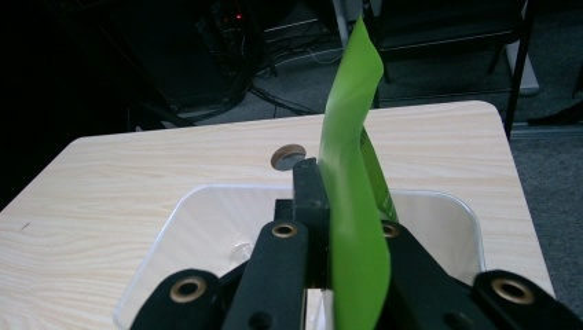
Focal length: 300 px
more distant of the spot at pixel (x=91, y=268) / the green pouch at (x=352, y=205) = The spot at pixel (x=91, y=268).
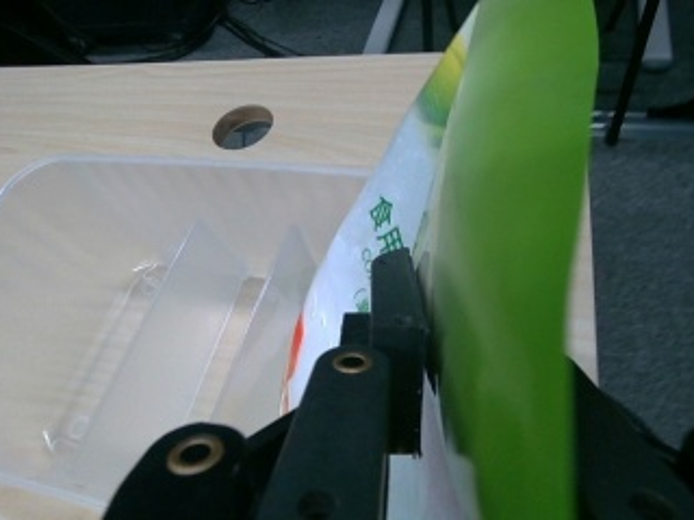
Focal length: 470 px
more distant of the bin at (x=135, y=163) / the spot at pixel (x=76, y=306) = The spot at pixel (x=76, y=306).
